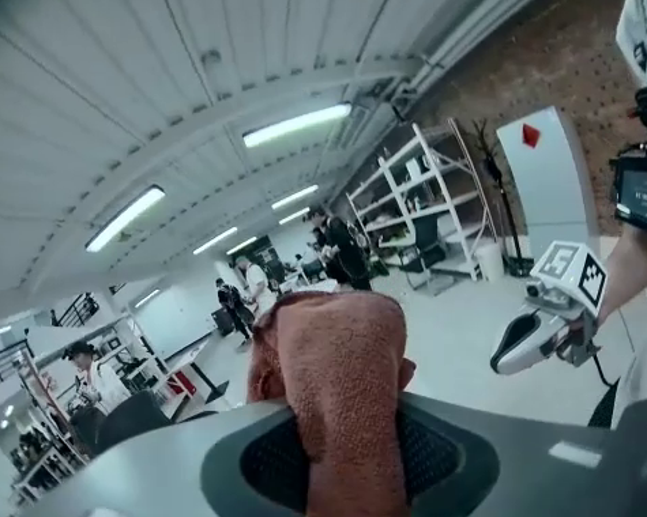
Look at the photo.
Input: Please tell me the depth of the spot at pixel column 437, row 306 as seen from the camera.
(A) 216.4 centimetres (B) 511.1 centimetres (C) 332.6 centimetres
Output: A
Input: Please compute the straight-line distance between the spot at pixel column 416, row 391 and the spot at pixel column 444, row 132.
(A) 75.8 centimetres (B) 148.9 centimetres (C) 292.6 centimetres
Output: C
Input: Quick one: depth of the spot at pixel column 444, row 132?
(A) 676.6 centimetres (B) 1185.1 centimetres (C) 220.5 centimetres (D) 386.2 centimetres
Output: C
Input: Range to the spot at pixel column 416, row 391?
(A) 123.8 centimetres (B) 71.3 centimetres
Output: A
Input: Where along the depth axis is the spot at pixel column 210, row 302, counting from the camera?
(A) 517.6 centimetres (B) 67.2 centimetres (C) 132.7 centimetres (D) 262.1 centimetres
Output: A
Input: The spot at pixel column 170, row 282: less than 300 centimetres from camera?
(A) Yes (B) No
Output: B
